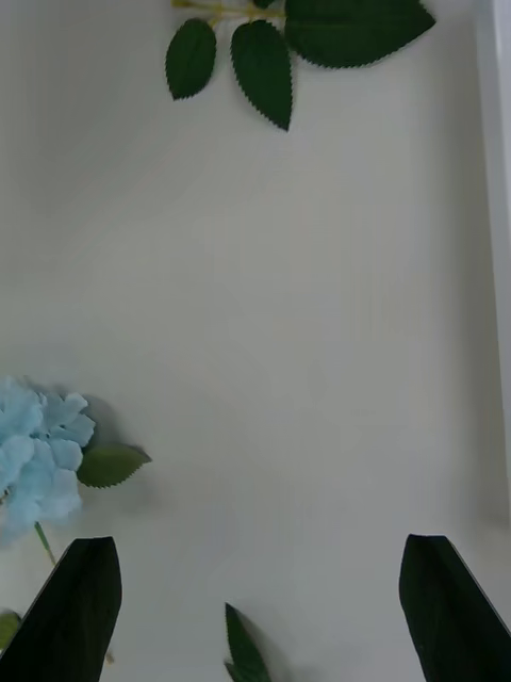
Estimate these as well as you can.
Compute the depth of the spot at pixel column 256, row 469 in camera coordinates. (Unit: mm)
Roughly 307 millimetres
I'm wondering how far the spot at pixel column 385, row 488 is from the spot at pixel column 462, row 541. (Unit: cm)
Roughly 5.6 centimetres
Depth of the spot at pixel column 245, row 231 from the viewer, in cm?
Roughly 26.9 centimetres
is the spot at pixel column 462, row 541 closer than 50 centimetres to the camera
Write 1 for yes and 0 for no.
1
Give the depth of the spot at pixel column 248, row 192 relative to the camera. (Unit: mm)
Roughly 263 millimetres
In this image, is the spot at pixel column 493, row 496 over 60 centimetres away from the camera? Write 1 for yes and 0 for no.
0
